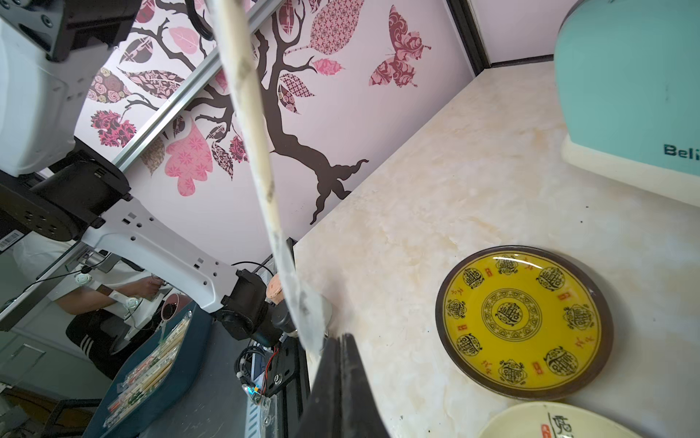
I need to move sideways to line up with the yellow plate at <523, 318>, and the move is 7.4 inches right.
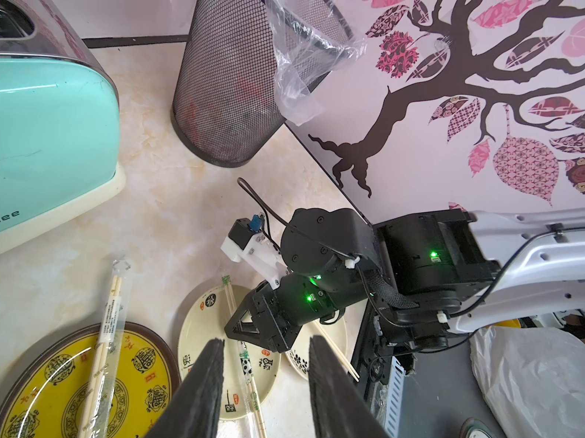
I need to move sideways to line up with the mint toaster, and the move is 6.5 inches left.
